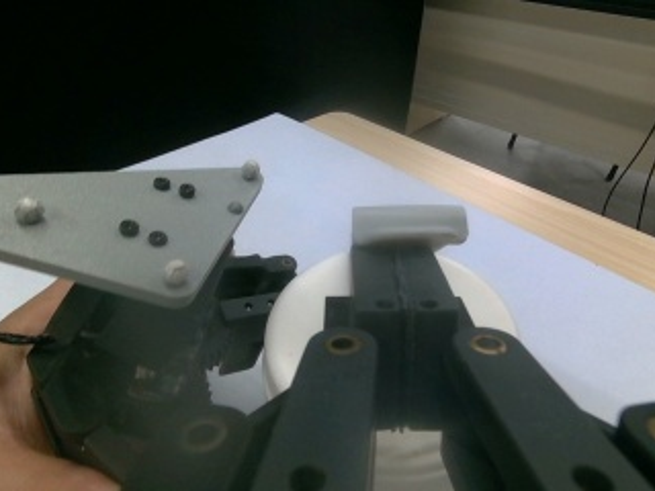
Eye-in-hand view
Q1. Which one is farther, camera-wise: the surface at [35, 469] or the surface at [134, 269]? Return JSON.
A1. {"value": "surface at [35, 469]"}

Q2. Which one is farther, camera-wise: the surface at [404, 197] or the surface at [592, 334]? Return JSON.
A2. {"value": "surface at [404, 197]"}

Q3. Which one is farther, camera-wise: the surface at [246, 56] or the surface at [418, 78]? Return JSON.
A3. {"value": "surface at [418, 78]"}

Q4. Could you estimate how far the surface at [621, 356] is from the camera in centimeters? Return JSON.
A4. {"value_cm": 26}

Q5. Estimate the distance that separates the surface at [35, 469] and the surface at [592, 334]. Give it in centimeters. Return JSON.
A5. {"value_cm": 29}

